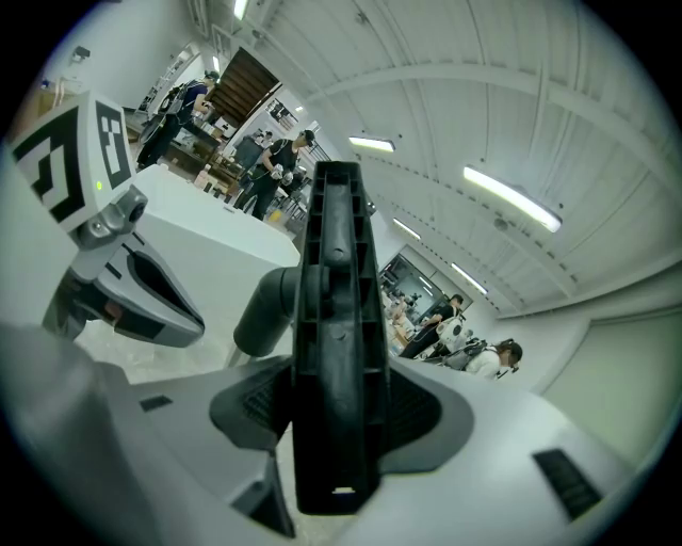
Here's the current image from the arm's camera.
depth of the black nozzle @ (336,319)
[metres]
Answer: It's 0.097 m away.
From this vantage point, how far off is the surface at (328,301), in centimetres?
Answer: 10.0 cm from the camera.
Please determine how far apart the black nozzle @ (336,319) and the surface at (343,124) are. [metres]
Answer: My estimate is 4.329 m.
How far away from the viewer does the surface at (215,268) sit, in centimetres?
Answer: Estimated at 83.0 cm.
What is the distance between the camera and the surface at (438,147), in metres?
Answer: The camera is 1.730 m from the surface at (438,147).
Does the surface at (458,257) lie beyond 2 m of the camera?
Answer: Yes
